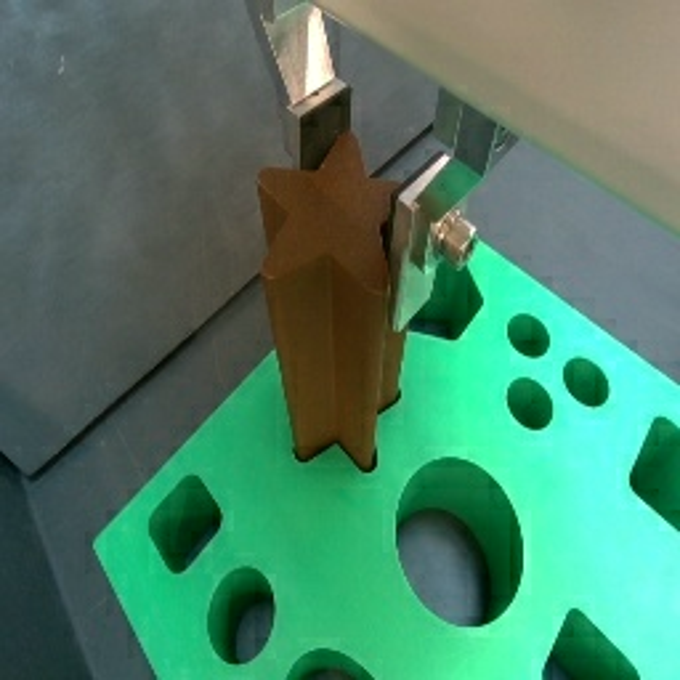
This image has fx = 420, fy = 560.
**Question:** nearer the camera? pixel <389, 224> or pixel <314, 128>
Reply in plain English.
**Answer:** Pixel <389, 224>.

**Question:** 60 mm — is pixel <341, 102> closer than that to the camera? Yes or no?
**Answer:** No.

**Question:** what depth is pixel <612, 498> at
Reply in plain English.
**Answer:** It's 179 mm away.

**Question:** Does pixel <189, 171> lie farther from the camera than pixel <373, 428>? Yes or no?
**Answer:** Yes.

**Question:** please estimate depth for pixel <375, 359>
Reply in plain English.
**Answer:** It's roughly 132 mm from the lens.

